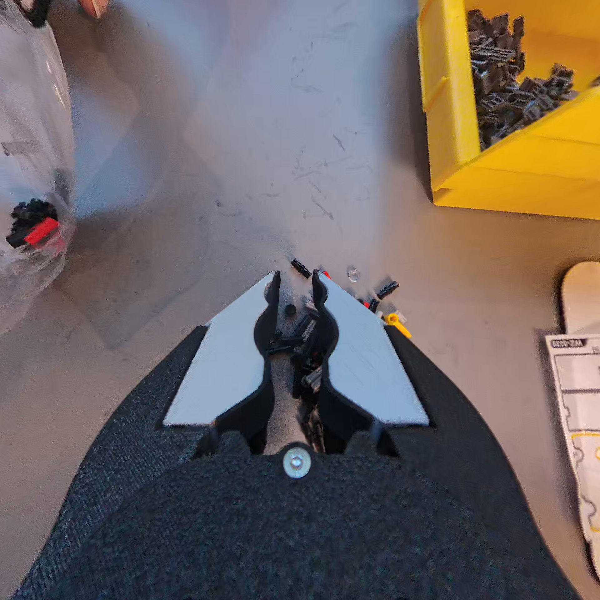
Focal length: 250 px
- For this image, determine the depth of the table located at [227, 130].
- Depth: 7 in.
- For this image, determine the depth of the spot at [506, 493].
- Depth: 2 in.
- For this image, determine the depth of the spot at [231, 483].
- Depth: 2 in.
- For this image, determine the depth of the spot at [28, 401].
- Depth: 6 in.
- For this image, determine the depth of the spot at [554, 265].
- Depth: 8 in.
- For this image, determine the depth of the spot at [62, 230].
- Depth: 5 in.
